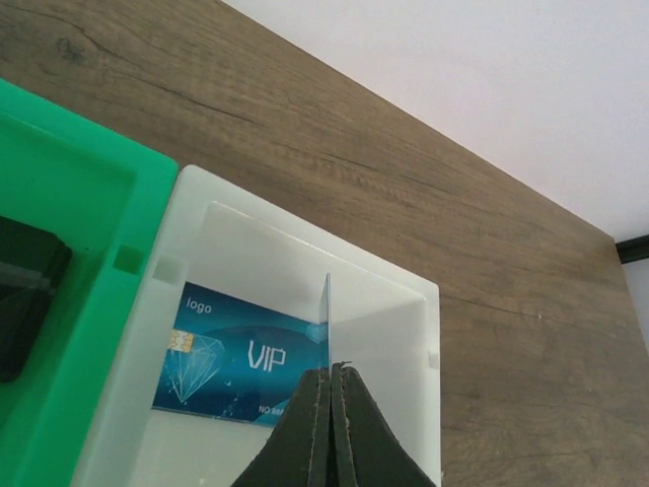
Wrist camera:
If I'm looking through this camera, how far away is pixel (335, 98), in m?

It's 0.308 meters away.

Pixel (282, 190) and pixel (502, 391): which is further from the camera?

Pixel (502, 391), I'd say.

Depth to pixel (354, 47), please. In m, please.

0.303 meters from the camera.

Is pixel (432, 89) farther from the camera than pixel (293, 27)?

Yes.

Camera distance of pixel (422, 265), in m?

0.309 meters from the camera.

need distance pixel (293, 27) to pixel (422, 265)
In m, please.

They're about 0.201 meters apart.

